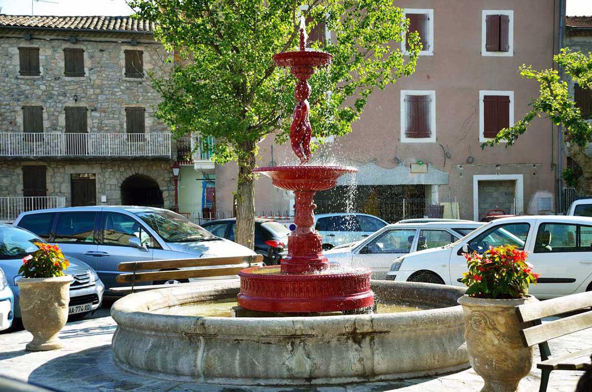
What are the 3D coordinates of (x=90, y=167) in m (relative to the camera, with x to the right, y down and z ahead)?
(-9.79, -1.34, 31.80)

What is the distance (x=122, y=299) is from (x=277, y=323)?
2.56 m

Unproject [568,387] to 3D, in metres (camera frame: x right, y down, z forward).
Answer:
(2.33, 1.64, 5.73)

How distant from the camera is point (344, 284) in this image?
7.21 m

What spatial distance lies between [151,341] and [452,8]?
71.1 feet

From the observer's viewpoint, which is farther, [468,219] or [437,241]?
[468,219]

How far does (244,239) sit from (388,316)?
952cm

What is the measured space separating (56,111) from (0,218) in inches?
221

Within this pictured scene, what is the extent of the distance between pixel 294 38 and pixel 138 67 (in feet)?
58.9

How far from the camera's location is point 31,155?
31.0 metres

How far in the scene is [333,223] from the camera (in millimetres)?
18453

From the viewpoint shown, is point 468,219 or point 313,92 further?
point 468,219

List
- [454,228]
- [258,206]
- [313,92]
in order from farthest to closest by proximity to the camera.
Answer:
[258,206] → [313,92] → [454,228]

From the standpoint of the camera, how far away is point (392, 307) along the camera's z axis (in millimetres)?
8672

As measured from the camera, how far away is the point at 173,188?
107ft

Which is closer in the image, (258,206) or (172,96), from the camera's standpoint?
(172,96)

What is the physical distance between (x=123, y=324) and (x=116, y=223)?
18.4ft

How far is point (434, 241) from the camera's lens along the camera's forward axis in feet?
41.6

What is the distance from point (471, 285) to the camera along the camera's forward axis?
531 centimetres

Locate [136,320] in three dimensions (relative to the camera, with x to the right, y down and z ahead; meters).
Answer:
(-1.53, 1.20, 6.44)

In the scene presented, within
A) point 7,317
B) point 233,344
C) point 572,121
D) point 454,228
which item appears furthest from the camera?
point 572,121

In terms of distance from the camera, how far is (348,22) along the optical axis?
17.0 metres

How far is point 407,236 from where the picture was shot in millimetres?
12859
